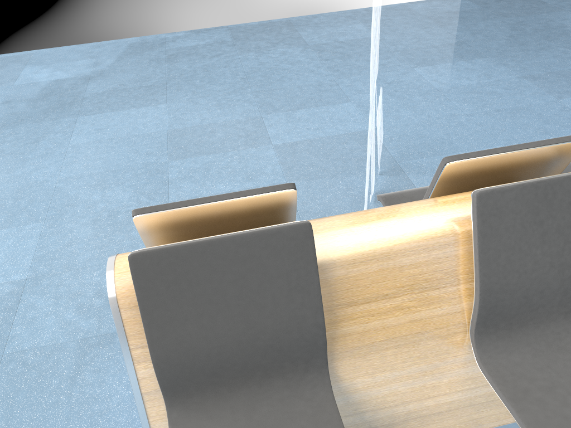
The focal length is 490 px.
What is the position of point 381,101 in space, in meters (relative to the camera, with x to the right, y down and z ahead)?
(0.53, -0.63, 2.74)

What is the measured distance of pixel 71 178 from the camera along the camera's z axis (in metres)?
3.33

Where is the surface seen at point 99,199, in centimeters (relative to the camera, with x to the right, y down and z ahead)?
(-117, -9, 310)

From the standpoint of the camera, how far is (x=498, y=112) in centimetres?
367

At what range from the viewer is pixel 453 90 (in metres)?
4.04

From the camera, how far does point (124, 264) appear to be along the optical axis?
1402mm

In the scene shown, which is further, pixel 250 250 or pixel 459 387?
pixel 459 387

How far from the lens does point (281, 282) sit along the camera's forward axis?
1356mm

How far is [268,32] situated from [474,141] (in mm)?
3116

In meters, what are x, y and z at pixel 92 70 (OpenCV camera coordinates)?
(-1.94, -1.45, 4.99)

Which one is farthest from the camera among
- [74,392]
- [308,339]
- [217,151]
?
[217,151]

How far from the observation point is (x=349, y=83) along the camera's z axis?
4.29 m

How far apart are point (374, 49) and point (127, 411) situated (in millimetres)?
1837

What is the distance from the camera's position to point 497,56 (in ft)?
15.0

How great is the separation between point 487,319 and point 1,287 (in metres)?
2.30

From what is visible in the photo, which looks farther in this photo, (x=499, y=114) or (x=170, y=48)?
(x=170, y=48)

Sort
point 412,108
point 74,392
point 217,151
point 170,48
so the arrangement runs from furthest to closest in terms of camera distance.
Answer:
point 170,48 → point 412,108 → point 217,151 → point 74,392

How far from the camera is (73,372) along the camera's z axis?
2074 millimetres

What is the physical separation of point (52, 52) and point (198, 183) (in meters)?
3.52

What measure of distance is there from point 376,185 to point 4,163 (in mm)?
2642

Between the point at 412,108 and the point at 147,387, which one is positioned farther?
the point at 412,108

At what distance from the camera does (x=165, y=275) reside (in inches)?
51.2

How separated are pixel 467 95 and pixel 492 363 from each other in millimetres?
2917
